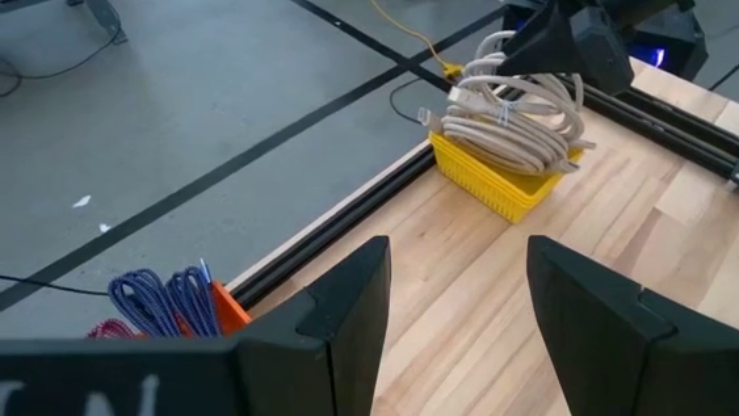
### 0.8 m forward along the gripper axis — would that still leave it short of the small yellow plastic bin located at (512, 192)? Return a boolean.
False

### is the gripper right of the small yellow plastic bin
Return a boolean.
False

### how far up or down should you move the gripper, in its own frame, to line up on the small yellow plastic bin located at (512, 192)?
Down by 0.113 m

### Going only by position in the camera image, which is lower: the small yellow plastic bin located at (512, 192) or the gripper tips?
The gripper tips

